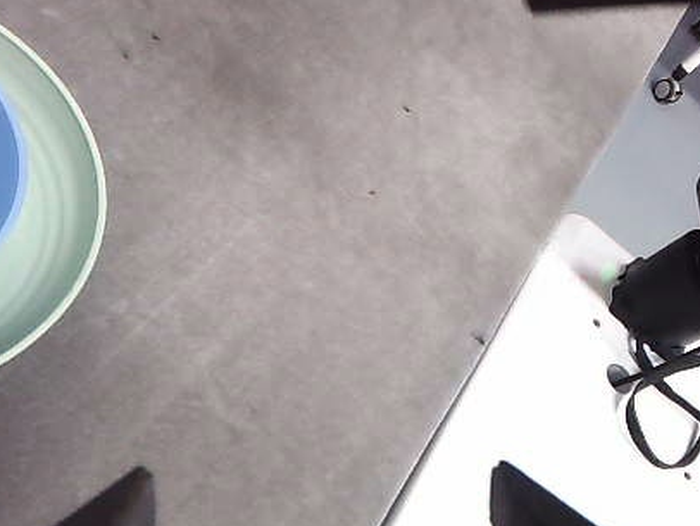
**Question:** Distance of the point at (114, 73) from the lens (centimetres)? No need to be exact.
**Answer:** 41cm

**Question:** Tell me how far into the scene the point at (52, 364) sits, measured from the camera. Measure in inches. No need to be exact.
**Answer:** 13in

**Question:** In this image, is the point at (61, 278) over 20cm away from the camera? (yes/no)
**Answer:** Yes

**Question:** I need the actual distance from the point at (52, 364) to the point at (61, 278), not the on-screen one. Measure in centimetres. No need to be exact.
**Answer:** 5cm

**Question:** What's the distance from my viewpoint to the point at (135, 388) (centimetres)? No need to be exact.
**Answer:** 34cm

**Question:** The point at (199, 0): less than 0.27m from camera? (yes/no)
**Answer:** No

